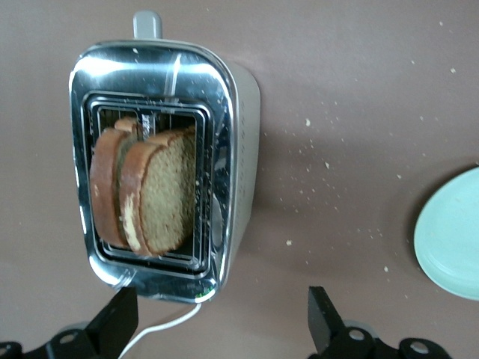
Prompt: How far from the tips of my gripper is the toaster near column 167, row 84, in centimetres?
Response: 16.1 cm

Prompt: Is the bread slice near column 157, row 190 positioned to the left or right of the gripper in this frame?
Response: left

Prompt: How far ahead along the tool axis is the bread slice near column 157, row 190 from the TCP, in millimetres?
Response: 73 mm

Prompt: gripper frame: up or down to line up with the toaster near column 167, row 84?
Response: up

